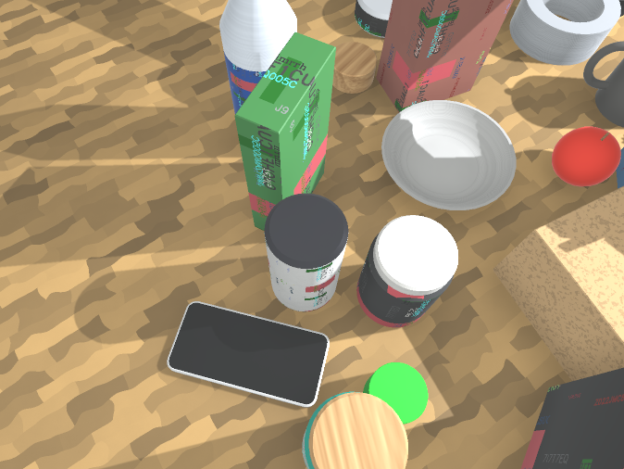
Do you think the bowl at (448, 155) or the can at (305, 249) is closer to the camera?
the can
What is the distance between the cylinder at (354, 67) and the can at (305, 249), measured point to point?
30.1 centimetres
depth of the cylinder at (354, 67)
55.5 centimetres
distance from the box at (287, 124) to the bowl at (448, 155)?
26.6 centimetres
